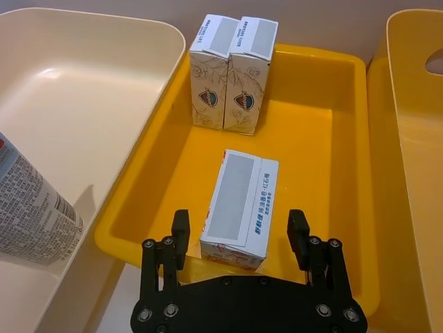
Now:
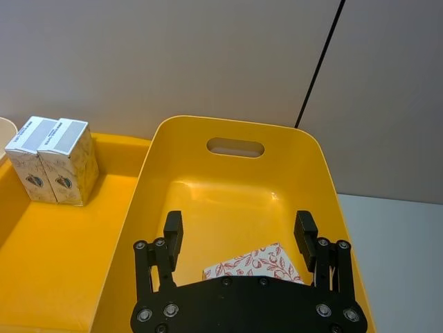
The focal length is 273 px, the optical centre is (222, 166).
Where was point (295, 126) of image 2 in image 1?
out of view
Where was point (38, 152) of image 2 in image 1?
[231, 55]
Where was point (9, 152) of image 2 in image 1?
[194, 55]
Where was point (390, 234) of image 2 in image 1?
out of view
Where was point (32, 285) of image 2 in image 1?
hidden
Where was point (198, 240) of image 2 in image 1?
hidden
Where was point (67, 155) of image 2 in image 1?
[267, 61]
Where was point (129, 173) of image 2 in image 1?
[300, 99]
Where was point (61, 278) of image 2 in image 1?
hidden
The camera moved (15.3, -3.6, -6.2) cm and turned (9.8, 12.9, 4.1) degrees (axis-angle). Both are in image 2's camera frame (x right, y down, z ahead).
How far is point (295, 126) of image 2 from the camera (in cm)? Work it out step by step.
In image 1: out of view, so can't triangulate
Depth: about 35.7 cm
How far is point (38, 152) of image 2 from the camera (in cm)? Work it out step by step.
In image 1: (231, 55)
Lens distortion: small
Corrected for the turn = (231, 55) rotated by (-9.8, -12.9, -4.1) degrees = (164, 107)
Parallax in x = 164 - 38 = 126 px
Pixels from centre = 164 - 222 = -58 px
Depth = (focal length * move right - pixels from centre * move ahead) / parallax = (273 * 15.3 - (-58) * (-6.2)) / 126 = (4176.9 - 359.6) / 126 = 3817.3 / 126 = 30.3 cm
